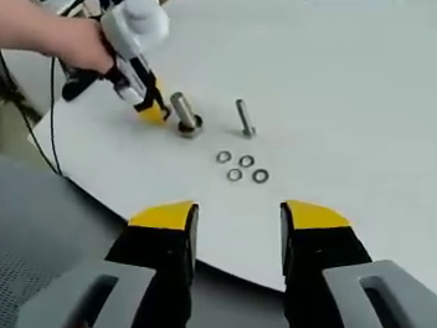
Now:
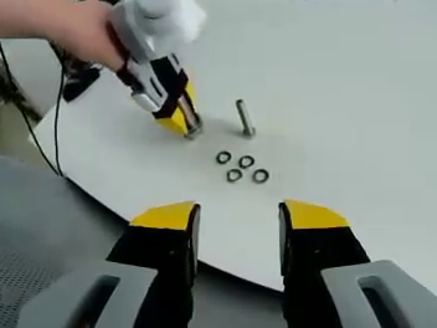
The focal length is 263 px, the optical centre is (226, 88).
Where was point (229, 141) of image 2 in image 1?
[229, 140]
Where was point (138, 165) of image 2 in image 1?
[137, 165]
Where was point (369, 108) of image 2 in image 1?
[369, 108]
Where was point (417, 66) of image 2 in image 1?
[417, 66]
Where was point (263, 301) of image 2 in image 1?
[264, 301]
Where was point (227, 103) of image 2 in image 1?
[227, 103]
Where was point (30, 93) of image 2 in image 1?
[29, 93]
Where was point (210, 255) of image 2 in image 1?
[208, 254]
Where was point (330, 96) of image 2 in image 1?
[330, 95]
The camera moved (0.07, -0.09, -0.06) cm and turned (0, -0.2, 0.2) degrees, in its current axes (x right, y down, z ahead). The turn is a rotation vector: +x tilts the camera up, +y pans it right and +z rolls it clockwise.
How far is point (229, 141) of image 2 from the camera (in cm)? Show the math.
In image 1: (229, 140)
Lens distortion: small
Corrected for the turn = (229, 140) rotated by (0, 0.2, -0.2) degrees = (230, 140)
Parallax in x = 230 − 229 = 1 px, too small to triangulate
Depth ≈ 34.3 cm
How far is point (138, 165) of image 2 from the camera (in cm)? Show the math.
In image 1: (137, 165)
Lens distortion: too large to triangulate
Depth ≈ 34.7 cm
